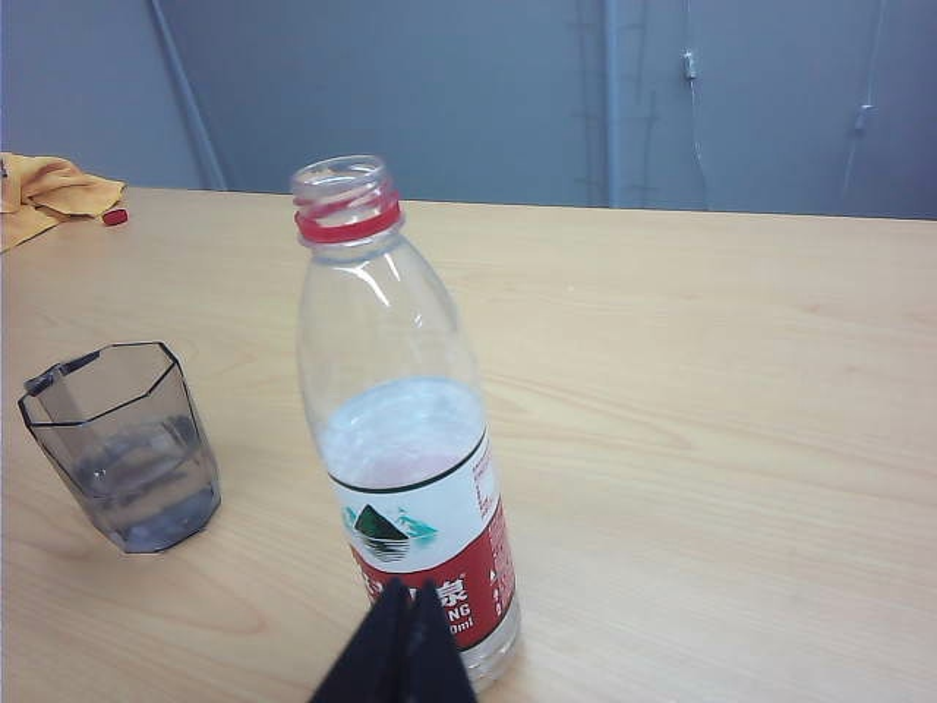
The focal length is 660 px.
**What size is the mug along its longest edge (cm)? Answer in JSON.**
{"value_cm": 12.1}

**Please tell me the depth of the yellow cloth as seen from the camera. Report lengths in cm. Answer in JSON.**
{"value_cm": 99.2}

